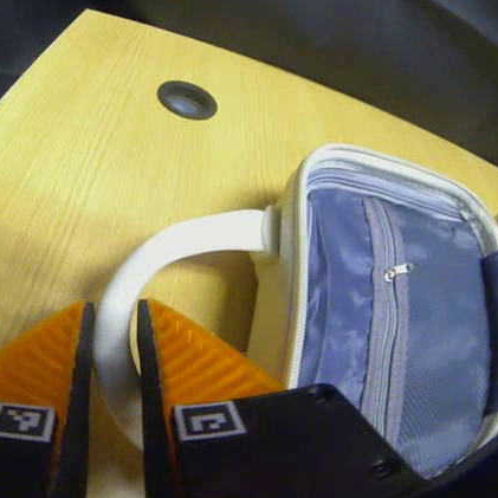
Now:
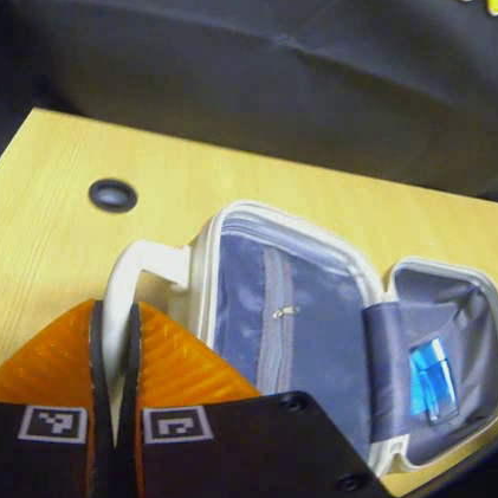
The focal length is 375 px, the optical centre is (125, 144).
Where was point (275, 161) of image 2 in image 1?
[351, 102]
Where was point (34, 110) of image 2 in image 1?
[87, 11]
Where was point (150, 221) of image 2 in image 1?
[236, 139]
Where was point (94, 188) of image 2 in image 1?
[162, 92]
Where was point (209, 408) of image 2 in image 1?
on the gripper
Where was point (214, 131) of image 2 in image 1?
[293, 58]
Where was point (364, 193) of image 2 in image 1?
[434, 152]
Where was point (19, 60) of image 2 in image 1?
out of view
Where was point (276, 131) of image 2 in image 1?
[357, 68]
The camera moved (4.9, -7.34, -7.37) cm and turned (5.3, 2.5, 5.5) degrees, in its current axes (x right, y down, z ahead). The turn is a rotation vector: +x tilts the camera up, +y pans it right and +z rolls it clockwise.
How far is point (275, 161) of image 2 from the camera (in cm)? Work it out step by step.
In image 1: (351, 102)
Lens distortion: too large to triangulate
Depth ≈ 49.5 cm
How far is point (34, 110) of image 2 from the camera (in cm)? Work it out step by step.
In image 1: (87, 11)
Lens distortion: too large to triangulate
Depth ≈ 48.1 cm
